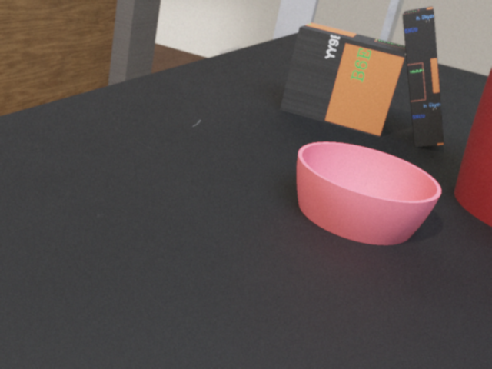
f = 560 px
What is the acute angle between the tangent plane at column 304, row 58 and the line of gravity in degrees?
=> 0
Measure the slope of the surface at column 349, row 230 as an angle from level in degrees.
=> 71
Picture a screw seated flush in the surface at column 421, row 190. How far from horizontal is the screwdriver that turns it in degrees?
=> 11
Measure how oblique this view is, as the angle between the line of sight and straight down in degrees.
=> 67
